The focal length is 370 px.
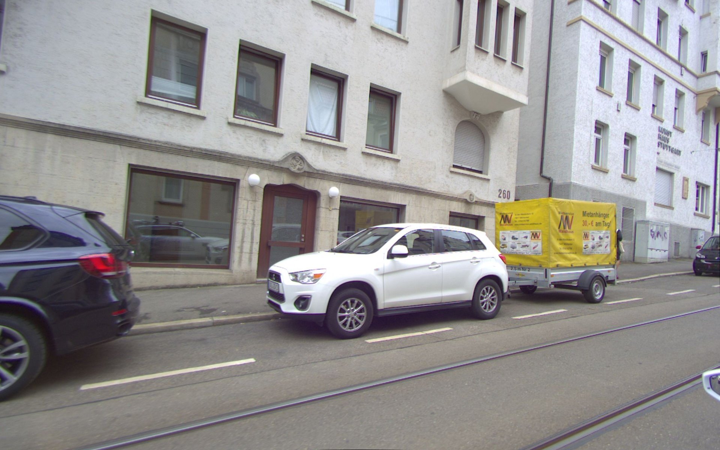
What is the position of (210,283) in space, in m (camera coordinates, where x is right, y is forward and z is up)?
(-3.21, 7.80, -1.13)

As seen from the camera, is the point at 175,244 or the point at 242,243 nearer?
the point at 242,243

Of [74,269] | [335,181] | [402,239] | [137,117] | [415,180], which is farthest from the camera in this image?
[415,180]

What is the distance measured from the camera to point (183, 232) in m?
11.7

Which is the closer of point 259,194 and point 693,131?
point 259,194

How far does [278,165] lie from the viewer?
8489mm

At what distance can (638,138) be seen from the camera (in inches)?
678

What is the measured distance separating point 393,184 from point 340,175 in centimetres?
164

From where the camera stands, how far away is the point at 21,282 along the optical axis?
319cm

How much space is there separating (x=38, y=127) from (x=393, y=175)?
24.6ft

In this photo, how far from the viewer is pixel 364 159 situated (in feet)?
32.0

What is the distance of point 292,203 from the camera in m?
10.9

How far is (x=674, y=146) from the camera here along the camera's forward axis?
19189mm

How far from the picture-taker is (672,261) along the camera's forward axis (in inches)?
647

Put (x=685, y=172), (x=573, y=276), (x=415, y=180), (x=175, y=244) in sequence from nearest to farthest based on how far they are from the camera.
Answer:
1. (x=573, y=276)
2. (x=415, y=180)
3. (x=175, y=244)
4. (x=685, y=172)

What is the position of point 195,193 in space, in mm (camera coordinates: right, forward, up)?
(-5358, 11852, 1066)

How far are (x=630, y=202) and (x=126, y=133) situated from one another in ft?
63.8

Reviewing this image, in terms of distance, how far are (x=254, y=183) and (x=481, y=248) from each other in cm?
502

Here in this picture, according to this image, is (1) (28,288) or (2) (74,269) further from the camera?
(2) (74,269)

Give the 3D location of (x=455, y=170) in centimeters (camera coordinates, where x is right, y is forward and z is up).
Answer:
(286, 1138, 169)

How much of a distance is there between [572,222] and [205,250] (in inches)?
415

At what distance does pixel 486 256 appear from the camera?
6467mm

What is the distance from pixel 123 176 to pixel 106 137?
734 millimetres
